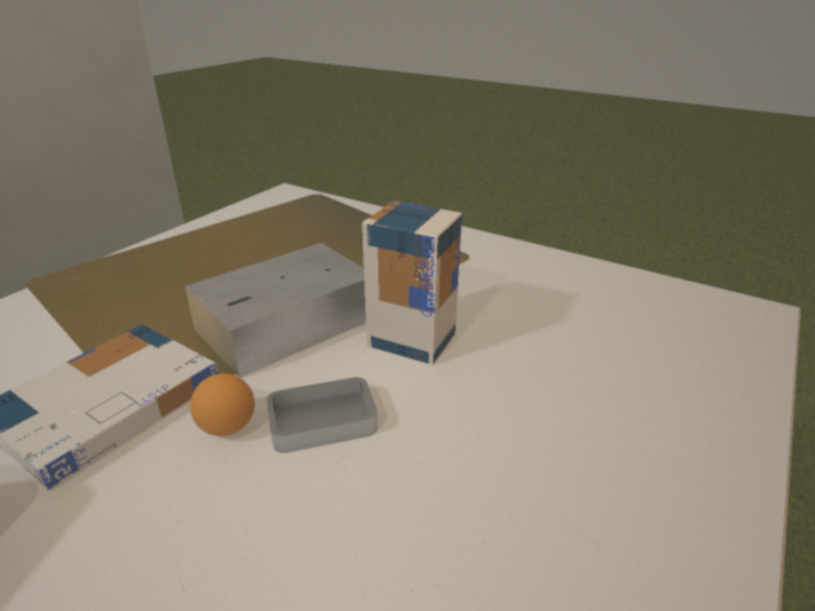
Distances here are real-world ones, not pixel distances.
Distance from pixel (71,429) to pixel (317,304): 182 mm
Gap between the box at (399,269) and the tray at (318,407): 52 mm
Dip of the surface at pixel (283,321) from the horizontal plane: 90°
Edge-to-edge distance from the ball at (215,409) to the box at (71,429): 22 mm
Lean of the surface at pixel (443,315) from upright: 0°
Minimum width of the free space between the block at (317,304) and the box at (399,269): 12 mm
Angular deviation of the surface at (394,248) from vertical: 0°
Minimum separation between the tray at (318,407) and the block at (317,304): 46 mm
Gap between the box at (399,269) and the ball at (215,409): 107 mm
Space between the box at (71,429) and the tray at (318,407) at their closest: 53 mm
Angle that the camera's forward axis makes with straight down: 59°
